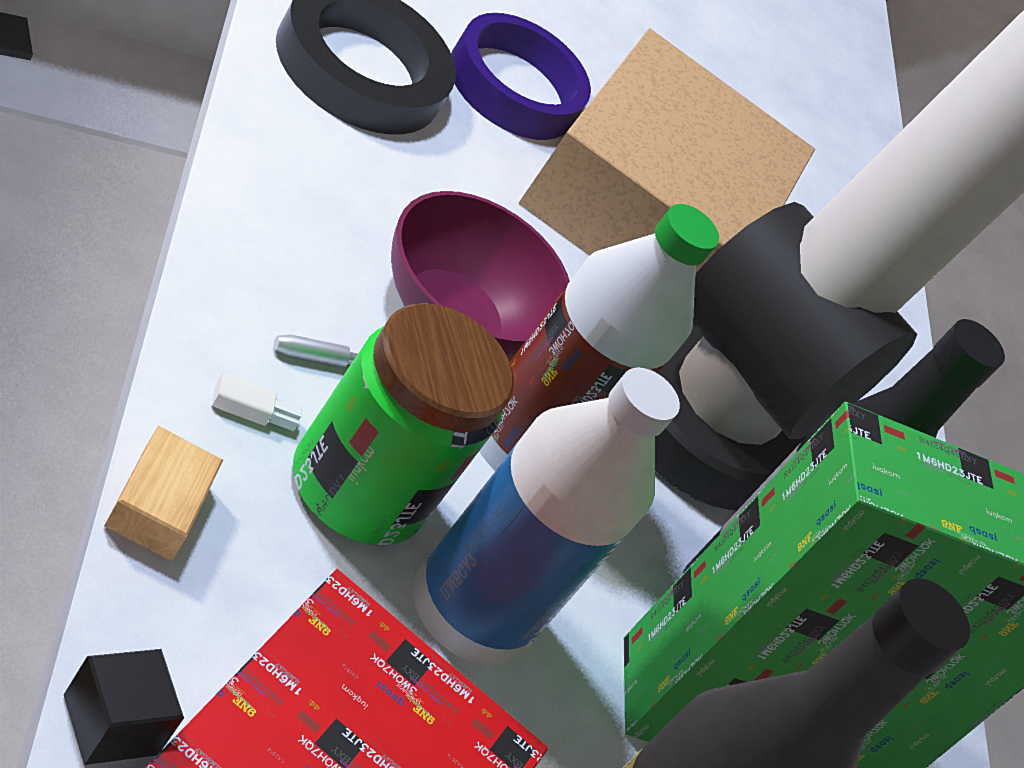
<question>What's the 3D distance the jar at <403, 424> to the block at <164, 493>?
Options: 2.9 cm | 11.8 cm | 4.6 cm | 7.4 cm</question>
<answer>11.8 cm</answer>
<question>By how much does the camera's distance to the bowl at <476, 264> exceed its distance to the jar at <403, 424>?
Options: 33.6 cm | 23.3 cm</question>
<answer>23.3 cm</answer>
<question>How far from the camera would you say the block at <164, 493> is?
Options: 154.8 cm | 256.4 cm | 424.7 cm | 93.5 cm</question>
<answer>93.5 cm</answer>
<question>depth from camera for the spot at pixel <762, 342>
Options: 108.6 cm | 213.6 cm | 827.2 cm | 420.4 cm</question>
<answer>108.6 cm</answer>
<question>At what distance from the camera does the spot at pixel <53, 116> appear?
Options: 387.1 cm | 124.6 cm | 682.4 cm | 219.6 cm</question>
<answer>219.6 cm</answer>
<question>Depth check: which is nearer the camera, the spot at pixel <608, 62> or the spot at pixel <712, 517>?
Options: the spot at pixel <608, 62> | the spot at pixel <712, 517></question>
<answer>the spot at pixel <712, 517></answer>
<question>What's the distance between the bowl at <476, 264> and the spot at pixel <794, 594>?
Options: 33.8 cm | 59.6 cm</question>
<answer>33.8 cm</answer>
